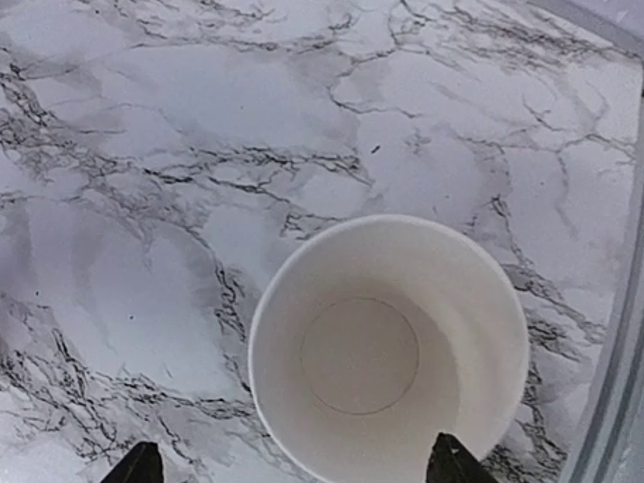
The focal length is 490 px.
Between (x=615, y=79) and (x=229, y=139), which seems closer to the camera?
(x=229, y=139)

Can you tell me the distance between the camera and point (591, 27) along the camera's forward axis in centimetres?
31.2

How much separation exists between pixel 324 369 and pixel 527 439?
4.86 inches

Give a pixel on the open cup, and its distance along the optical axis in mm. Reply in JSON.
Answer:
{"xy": [387, 352], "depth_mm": 241}

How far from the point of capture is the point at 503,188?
0.902ft

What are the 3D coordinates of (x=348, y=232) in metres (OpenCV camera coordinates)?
(0.008, -0.003, 0.155)

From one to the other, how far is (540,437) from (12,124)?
1.260ft

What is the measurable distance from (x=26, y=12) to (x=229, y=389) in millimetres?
318

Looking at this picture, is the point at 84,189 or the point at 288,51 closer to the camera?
the point at 84,189

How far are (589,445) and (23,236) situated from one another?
37.4cm

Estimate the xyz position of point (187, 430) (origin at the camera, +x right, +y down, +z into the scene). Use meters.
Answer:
(-0.070, 0.100, 0.238)

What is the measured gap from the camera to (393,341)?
0.242 metres

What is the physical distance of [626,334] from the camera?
26.7cm

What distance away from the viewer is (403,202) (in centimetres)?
27.1

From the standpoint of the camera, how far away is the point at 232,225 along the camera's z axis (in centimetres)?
26.5

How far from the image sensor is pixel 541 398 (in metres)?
0.247

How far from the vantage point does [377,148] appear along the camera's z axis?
27.8 centimetres

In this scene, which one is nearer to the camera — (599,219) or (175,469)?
(175,469)
